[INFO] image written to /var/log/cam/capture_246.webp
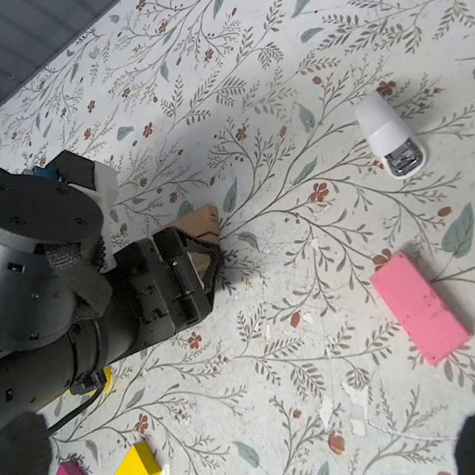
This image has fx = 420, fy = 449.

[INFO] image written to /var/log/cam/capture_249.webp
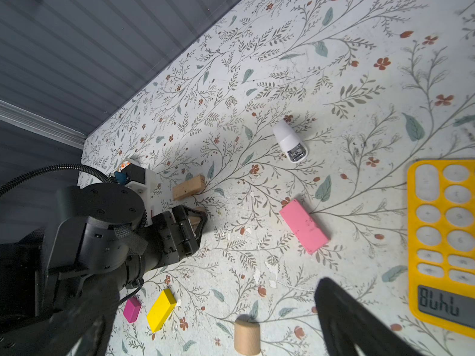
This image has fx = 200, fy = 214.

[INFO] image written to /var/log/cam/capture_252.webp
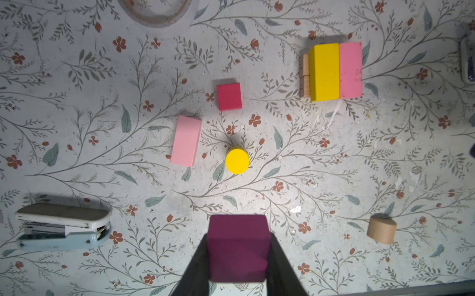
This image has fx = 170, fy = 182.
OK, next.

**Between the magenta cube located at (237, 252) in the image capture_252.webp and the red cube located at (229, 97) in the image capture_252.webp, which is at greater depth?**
The red cube is farther.

